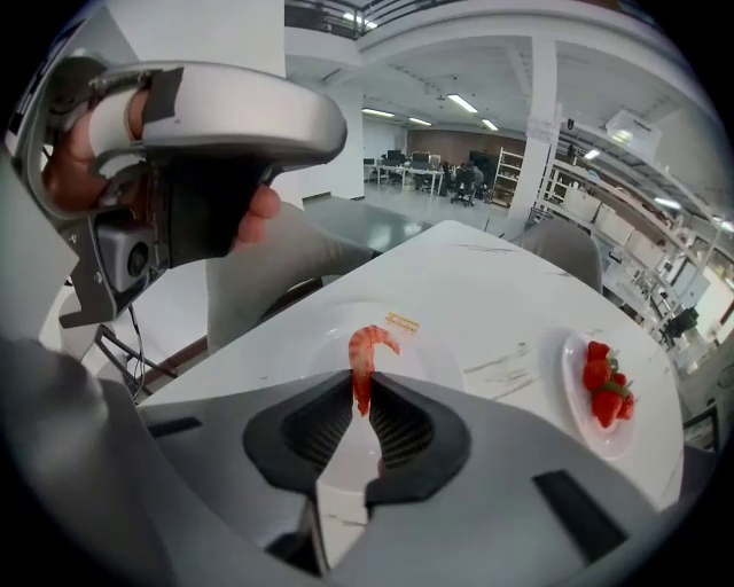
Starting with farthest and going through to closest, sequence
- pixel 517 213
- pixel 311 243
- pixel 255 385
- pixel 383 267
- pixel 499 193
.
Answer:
pixel 499 193
pixel 517 213
pixel 311 243
pixel 383 267
pixel 255 385

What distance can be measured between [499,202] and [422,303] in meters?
7.458

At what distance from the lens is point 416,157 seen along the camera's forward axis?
4.411 meters

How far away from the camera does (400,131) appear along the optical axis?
16.015 ft

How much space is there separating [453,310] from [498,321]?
0.057 metres

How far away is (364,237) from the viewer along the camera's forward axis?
83.92 inches

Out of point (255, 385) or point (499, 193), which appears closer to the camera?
point (255, 385)

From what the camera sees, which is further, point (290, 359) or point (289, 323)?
point (289, 323)

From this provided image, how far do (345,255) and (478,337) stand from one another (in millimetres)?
460

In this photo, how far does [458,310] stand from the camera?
0.615ft

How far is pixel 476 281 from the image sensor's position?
0.222m

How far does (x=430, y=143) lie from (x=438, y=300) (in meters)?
7.292

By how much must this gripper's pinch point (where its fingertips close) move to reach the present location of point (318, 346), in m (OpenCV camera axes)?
(-0.039, 0.002, 0.055)

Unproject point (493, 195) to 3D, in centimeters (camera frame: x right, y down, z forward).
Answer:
(465.4, -343.4, 495.4)

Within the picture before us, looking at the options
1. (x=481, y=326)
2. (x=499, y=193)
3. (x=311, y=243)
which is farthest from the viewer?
(x=499, y=193)

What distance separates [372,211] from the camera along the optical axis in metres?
2.914

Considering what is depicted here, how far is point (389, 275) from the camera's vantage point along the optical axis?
0.234m

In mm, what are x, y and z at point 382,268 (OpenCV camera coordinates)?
(25, -31, 247)

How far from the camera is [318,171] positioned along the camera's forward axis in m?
3.449

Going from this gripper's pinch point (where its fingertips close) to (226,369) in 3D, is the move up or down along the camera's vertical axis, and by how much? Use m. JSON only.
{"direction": "down", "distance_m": 0.027}

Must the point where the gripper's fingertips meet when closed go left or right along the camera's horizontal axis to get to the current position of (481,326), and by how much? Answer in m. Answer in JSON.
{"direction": "right", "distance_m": 0.136}

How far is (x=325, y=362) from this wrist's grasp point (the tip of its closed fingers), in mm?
55

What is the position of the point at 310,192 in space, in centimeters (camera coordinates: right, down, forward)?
(-127.5, -228.9, 361.9)

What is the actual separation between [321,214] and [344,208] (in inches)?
20.33

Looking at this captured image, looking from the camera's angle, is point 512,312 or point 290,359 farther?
point 512,312

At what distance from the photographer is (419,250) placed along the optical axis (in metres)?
0.283

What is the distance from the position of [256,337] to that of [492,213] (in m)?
5.749
